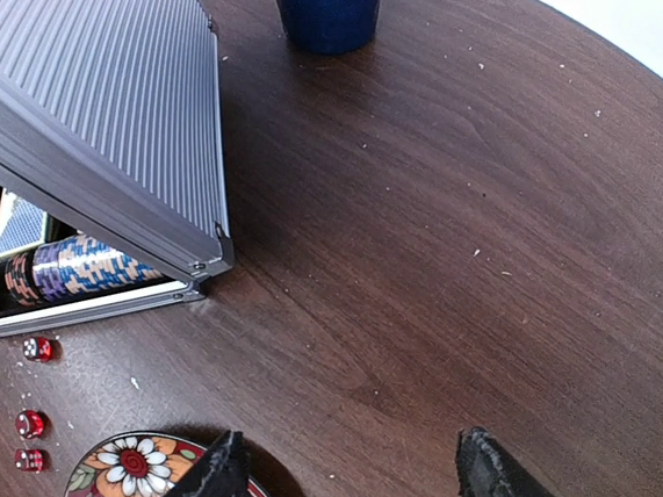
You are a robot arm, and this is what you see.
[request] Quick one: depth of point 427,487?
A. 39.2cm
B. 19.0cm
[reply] B. 19.0cm
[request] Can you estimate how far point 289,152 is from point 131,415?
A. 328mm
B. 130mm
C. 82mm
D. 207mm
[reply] D. 207mm
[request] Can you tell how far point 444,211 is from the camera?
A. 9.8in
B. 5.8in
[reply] A. 9.8in
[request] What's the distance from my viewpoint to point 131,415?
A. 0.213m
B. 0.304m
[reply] A. 0.213m
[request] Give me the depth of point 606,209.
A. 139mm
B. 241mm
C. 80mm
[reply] B. 241mm
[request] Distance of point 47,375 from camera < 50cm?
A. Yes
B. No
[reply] A. Yes
